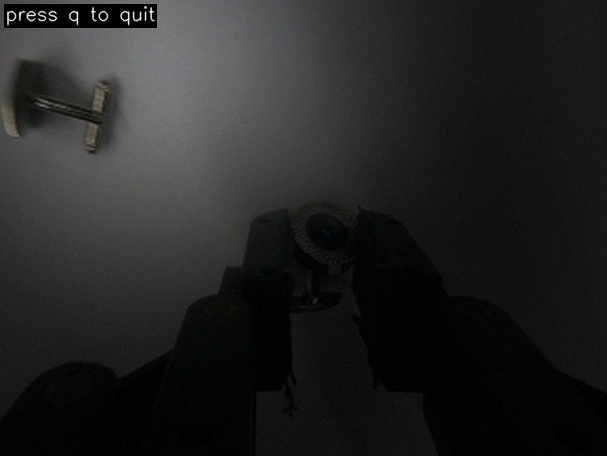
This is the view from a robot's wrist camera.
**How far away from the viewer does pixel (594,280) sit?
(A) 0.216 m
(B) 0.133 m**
B

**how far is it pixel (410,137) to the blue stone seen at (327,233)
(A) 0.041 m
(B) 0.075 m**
A

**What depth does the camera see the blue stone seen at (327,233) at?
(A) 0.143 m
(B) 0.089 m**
B

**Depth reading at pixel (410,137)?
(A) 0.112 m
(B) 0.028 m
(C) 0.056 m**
A

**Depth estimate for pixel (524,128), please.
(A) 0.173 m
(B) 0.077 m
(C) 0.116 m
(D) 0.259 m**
C

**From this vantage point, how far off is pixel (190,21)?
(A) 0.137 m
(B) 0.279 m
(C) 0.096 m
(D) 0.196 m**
C

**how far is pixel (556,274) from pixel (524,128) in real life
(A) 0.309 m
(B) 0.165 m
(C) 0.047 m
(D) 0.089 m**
C

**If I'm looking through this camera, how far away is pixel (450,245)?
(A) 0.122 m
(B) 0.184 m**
A

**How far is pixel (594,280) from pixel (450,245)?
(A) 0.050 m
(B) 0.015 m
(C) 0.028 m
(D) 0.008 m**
A

